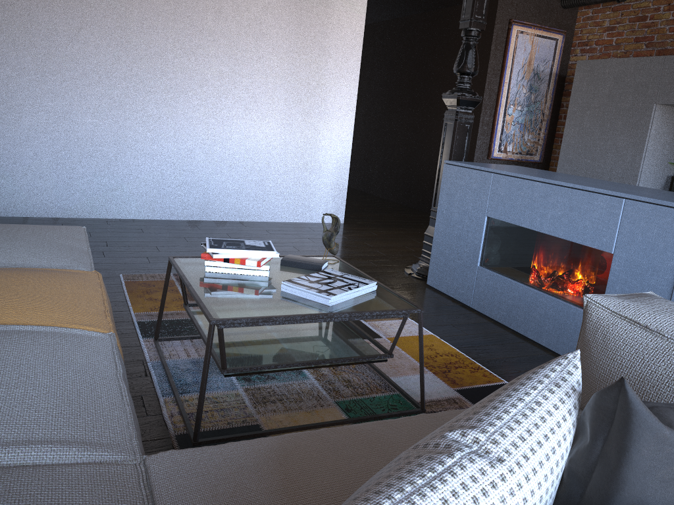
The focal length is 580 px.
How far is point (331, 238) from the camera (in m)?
2.53
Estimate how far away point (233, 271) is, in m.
2.34
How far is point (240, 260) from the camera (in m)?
2.31
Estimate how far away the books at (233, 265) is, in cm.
234.5
